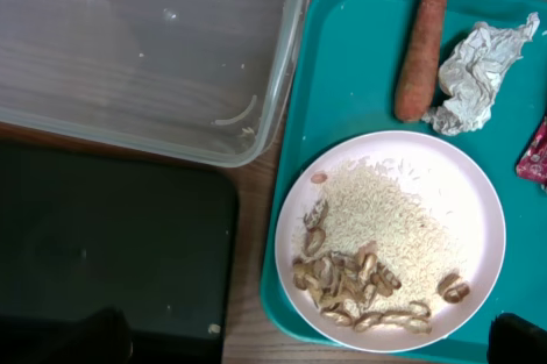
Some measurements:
The carrot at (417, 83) is positioned to the gripper's right.
The carrot lies at roughly twenty-seven centimetres from the camera.
In image space, the end effector points at the carrot after moving up.
